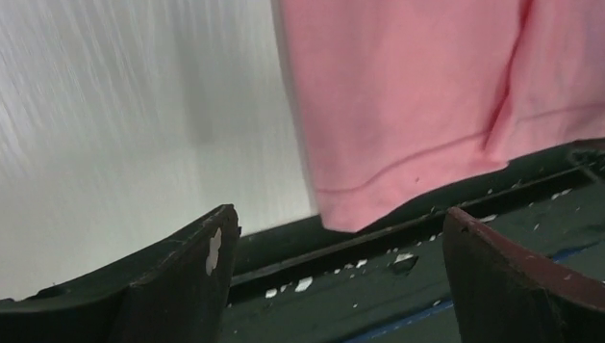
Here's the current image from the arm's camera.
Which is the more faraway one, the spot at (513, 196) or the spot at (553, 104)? spot at (513, 196)
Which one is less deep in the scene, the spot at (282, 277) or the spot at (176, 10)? spot at (176, 10)
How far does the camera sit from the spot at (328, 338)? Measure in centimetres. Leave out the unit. 25.9
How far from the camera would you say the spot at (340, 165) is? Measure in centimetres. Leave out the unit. 20.0
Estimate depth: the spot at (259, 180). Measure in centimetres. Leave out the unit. 19.3
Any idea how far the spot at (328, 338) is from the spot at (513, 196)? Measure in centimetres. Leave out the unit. 15.1
